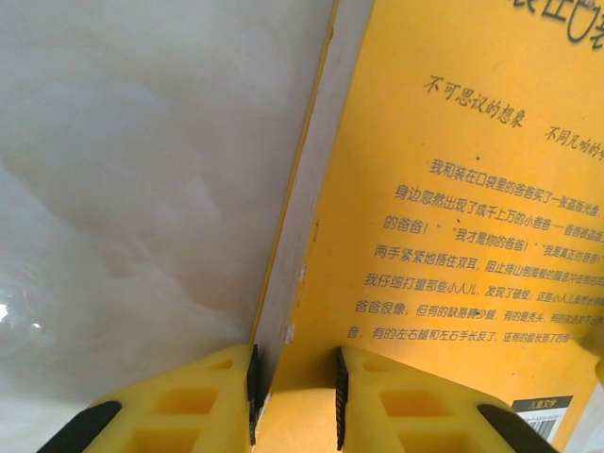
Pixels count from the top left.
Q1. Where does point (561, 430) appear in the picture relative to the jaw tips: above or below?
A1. Below

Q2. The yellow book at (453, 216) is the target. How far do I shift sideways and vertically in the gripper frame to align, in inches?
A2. Right by 1.5 in / up by 1.3 in

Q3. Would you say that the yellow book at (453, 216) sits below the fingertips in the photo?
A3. No

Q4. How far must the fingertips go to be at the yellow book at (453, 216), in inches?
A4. Around 2.1 in

